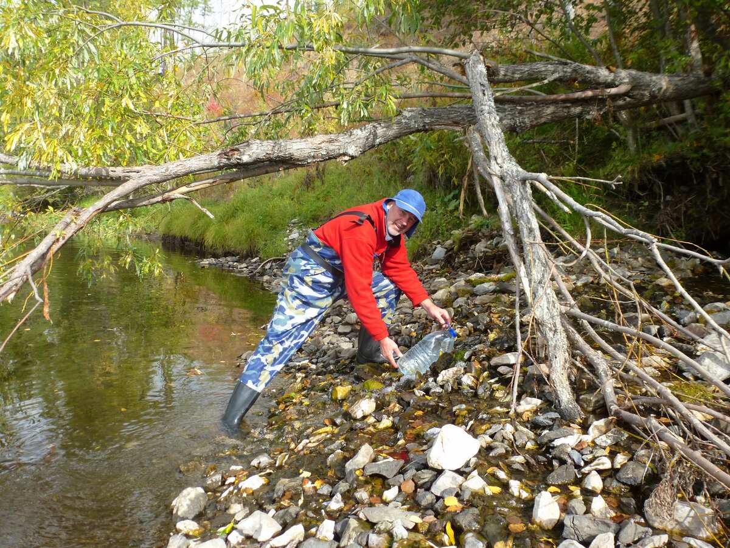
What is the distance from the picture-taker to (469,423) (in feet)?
12.0

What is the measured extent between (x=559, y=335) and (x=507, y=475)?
3.37 ft

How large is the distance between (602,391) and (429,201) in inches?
259

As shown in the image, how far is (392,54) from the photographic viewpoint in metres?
5.72

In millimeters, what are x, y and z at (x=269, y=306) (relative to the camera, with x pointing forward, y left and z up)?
(9188, 1649, -560)

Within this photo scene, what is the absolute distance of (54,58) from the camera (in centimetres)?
507

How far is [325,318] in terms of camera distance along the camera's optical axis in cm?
766

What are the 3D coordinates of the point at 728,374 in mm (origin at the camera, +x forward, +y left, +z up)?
(3574, -2434, -670)

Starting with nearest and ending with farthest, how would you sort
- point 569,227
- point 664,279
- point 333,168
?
point 664,279 → point 569,227 → point 333,168

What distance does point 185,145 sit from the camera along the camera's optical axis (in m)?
5.37

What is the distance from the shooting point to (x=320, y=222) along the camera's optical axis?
1276 centimetres

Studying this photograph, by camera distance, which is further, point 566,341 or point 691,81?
point 691,81

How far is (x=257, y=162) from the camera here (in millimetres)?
4871

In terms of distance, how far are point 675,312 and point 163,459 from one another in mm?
4661

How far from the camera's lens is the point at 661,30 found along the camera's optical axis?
6465 millimetres

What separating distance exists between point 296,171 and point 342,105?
10.2 m

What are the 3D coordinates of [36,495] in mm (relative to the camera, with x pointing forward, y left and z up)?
(3648, 2248, -1512)

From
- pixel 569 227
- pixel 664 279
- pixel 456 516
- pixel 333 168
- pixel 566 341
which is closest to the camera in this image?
pixel 456 516

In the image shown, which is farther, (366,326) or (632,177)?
(632,177)

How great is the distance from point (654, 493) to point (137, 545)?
2.81m

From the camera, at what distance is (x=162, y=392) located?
5.41 m

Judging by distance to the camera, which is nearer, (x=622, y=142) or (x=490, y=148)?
(x=490, y=148)

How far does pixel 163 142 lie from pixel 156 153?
14 cm
